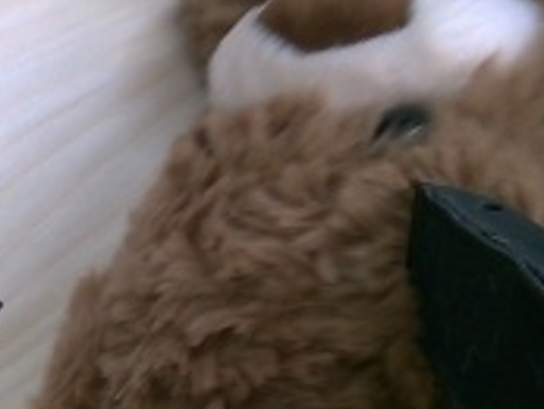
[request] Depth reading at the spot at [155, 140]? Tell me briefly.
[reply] Estimated at 20.9 cm.
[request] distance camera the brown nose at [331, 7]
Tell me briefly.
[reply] Approximately 15.2 cm.
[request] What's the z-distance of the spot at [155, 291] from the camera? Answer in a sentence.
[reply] It's roughly 11.4 cm from the lens.
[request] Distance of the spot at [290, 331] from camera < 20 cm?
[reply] yes
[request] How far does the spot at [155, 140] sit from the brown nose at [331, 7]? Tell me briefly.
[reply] About 7.8 cm.
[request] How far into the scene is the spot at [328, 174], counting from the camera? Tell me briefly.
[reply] Close to 11.8 cm.
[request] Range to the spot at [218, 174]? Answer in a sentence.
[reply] Its depth is about 12.3 cm.
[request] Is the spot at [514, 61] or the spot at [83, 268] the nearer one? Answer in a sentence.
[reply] The spot at [514, 61] is closer to the camera.
